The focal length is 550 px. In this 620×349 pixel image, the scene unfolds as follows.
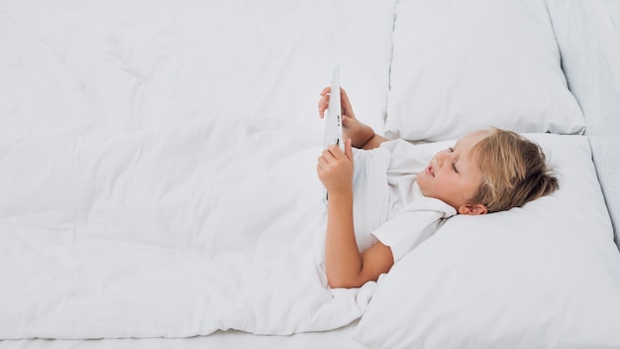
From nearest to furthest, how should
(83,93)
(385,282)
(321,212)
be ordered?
(385,282), (321,212), (83,93)

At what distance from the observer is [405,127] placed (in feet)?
4.51

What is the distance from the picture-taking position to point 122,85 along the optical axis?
144 cm

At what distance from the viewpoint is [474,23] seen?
147cm

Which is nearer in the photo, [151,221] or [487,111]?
[151,221]

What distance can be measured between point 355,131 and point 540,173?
42 centimetres

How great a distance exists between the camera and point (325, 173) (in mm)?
1035

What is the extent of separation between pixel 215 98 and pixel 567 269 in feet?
3.13

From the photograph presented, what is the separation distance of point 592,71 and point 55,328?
1220 mm

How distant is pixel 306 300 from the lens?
0.98 meters

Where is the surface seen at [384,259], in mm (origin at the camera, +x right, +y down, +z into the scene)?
(141, 159, 1034)

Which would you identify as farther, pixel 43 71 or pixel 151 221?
pixel 43 71

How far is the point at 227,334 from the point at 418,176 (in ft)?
1.62

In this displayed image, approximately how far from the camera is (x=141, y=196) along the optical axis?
1127 mm

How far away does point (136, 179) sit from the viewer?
1.15 metres

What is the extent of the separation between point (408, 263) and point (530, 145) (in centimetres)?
36

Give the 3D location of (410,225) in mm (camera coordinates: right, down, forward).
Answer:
(188, 95, 1025)

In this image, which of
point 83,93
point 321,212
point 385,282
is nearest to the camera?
point 385,282

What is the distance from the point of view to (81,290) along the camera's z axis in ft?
3.18

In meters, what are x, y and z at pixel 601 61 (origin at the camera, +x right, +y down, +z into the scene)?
(0.61, -0.24, 1.16)

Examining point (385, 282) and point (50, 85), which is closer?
point (385, 282)

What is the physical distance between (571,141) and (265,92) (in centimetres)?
76

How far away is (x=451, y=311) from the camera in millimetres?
859
